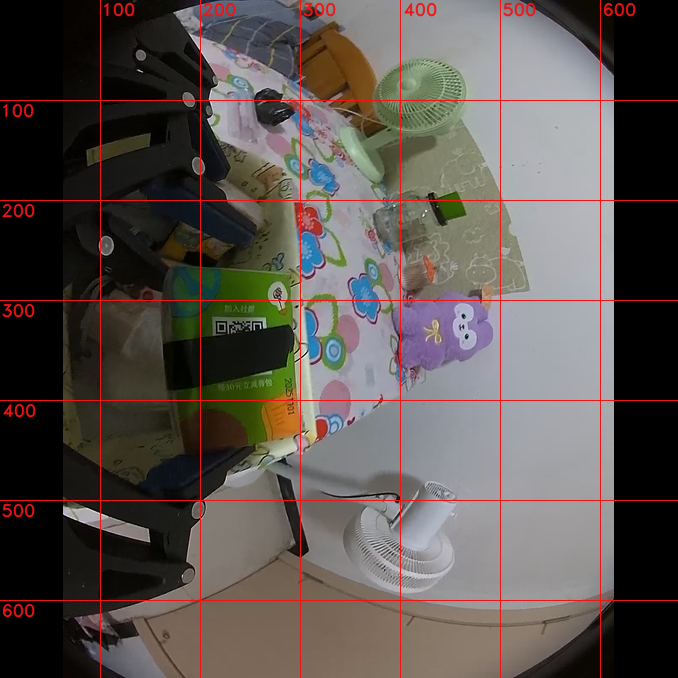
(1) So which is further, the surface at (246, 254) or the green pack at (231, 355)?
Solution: Given the surface at (246, 254) and the green pack at (231, 355), the farther one from the lens is the surface at (246, 254).
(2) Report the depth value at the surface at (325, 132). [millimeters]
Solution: In this image, the depth of the surface at (325, 132) is roughly 429 mm.
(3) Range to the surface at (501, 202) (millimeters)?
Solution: The surface at (501, 202) appears at a camera distance of 437 mm.
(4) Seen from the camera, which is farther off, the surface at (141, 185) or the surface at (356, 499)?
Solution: Depth comparison of the surface at (141, 185) and the surface at (356, 499): the farther is the surface at (356, 499).
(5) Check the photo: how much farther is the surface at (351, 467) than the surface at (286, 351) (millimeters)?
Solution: Relative to the camera, the surface at (351, 467) is deeper than the surface at (286, 351) by 657 mm.
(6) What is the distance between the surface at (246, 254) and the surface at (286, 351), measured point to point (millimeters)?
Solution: The real-world distance between the surface at (246, 254) and the surface at (286, 351) is approximately 113 mm.
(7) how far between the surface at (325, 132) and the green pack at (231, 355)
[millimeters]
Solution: As the crow flies, the surface at (325, 132) to the green pack at (231, 355) is 553 mm.
